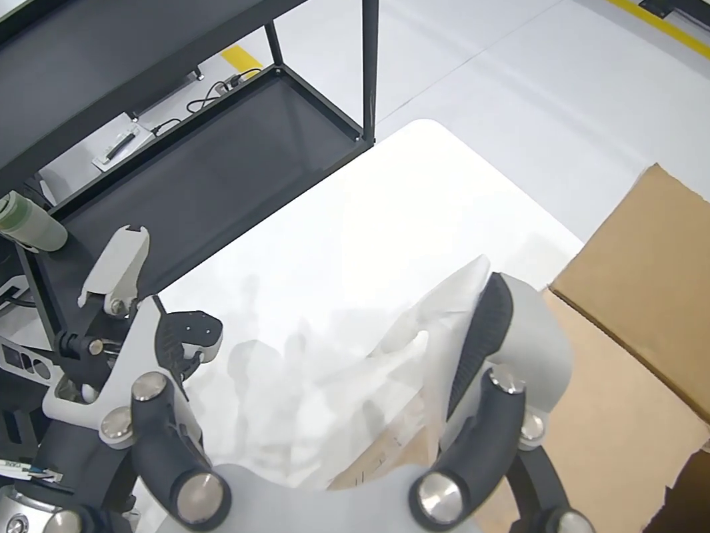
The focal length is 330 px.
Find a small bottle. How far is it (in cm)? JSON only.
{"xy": [14, 216], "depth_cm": 55.5}
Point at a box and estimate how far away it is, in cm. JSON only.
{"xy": [660, 439], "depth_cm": 16.9}
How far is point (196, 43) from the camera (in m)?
0.353
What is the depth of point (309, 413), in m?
0.333
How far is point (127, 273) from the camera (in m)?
0.180
